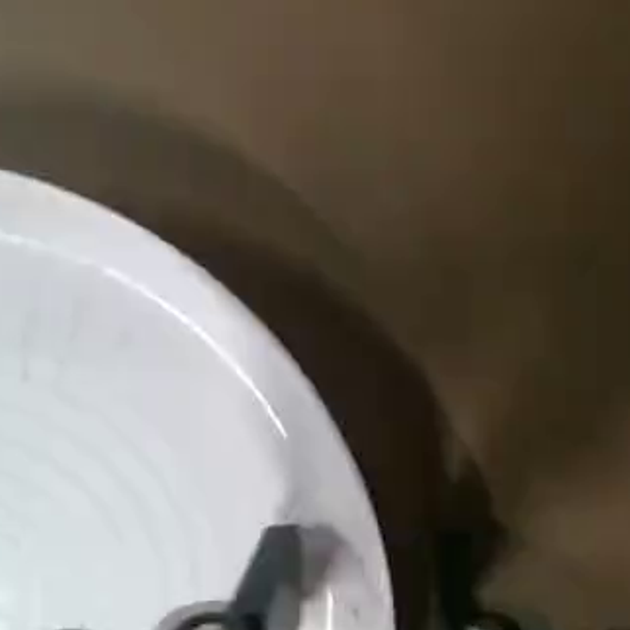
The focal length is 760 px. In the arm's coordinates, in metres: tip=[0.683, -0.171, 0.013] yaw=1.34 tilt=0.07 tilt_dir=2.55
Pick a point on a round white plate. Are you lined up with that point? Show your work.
Round white plate: pixel (45, 431)
Spot straight below the gripper: (369, 564)
Gap right in the picture ≈ -0.066 m
Gap up in the picture ≈ 0.028 m
Picture right, in the arm's axes = (cos(yaw), sin(yaw)) = (cos(1.34), sin(1.34)) = (0.229, 0.973)
Picture up, in the arm's axes = (-sin(yaw), cos(yaw)) = (-0.973, 0.229)
Move = gap right × picture right + gap up × picture up = -0.066 × (0.229, 0.973) + 0.028 × (-0.973, 0.229) = (-0.042, -0.058) m
New position = tip + move = (0.683, -0.171) + (-0.042, -0.058) = (0.641, -0.229) m
Distance to move = √((-0.042)² + (-0.058)²) = 0.072 m
Lined up (within 0.02 m)? 0.072 ≥ 0.02, so no
